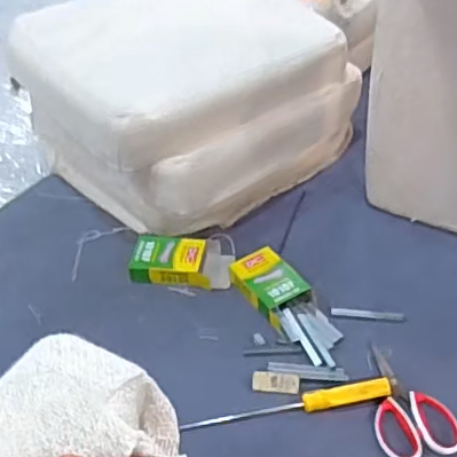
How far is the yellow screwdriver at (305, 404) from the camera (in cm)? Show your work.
Edge pixels: (180, 428), (392, 385)
Real size across the line of sight ~ 27.7 cm
Apparent size = sqrt((392 - 180)**2 + (428 - 385)**2) = 216 px
Focal length ~ 680 px
Distance = focal length * real size / apparent size = 680 * 27.7 / 216 = 87.2 cm
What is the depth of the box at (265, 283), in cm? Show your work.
Edge pixels: (229, 266), (311, 299)
Real size across the line of sight ~ 13.1 cm
Apparent size = sqrt((311 - 229)**2 + (299 - 266)**2) = 88 px
Distance = focal length * real size / apparent size = 680 * 13.1 / 88 = 101.2 cm
